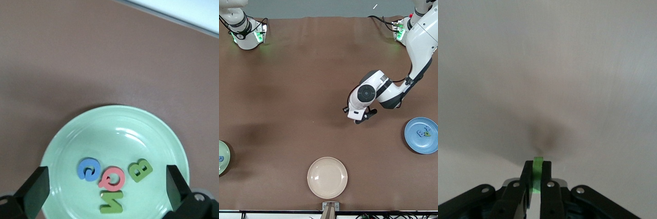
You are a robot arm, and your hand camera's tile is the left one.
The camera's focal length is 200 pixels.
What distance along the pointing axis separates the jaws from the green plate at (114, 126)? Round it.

Around 4 in.

